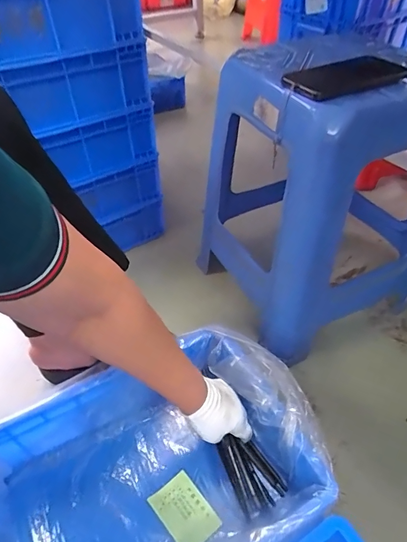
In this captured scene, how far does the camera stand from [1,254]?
0.259 m

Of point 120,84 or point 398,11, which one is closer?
point 120,84

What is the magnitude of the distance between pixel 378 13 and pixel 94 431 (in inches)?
50.51

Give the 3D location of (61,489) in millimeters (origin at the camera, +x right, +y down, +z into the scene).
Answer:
(-205, 321, 528)

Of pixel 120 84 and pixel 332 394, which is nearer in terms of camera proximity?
pixel 332 394

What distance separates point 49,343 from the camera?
1.879ft

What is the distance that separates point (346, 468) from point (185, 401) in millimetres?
292

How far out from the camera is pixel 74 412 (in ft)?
1.768

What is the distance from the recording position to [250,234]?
0.951m

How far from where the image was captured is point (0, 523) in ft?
1.581

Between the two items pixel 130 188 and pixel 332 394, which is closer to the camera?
pixel 332 394

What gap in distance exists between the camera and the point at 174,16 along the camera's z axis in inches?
89.91

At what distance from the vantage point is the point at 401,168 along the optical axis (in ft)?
2.972

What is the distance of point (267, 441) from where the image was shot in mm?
531

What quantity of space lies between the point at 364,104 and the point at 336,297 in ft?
0.979

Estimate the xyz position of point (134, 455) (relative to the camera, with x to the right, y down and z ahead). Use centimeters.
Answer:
(-10.6, 28.9, 56.0)

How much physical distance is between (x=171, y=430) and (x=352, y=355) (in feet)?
1.192

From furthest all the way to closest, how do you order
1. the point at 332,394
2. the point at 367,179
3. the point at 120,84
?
the point at 367,179 → the point at 120,84 → the point at 332,394

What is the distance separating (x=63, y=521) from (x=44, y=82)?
26.00 inches

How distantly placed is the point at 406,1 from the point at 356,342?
106.6 cm

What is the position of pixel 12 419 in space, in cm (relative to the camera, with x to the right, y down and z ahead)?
(-26.1, 20.7, 51.3)

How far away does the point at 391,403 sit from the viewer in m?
0.606

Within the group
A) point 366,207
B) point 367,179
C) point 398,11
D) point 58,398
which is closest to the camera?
point 58,398
